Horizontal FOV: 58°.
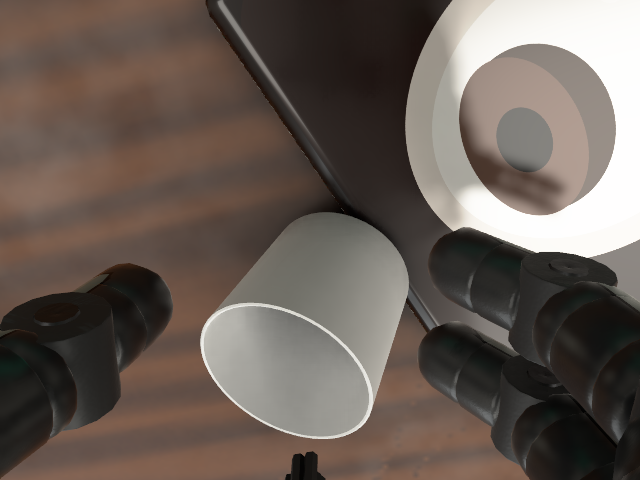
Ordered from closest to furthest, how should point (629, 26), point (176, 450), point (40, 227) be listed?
point (629, 26)
point (40, 227)
point (176, 450)

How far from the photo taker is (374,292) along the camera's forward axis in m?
0.31

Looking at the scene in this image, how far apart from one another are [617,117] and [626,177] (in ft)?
0.12

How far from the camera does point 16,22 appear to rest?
1.115ft

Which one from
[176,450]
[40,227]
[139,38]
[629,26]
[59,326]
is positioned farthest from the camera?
[176,450]

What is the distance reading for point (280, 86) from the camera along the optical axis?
1.065 feet

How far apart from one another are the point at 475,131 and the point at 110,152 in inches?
8.96

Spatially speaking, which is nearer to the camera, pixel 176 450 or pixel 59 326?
pixel 59 326

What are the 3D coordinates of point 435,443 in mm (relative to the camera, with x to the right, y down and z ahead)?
(91, 161, 453)

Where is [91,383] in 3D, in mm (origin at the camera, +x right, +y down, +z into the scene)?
(-40, 25, 100)

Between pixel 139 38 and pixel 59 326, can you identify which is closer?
pixel 59 326

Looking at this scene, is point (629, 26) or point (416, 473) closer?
point (629, 26)

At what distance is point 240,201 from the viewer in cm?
38.0

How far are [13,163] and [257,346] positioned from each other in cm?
19.8

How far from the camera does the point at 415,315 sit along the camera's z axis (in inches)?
15.36

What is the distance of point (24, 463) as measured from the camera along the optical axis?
0.47 metres

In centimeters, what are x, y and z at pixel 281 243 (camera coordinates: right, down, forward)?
(-2.3, 0.2, 33.5)

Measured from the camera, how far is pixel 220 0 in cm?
30.9

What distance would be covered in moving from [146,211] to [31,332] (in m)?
0.30

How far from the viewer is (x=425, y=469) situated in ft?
1.52

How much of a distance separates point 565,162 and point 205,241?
0.23m

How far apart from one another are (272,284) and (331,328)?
40 mm

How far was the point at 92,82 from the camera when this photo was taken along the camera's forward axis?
0.35 metres
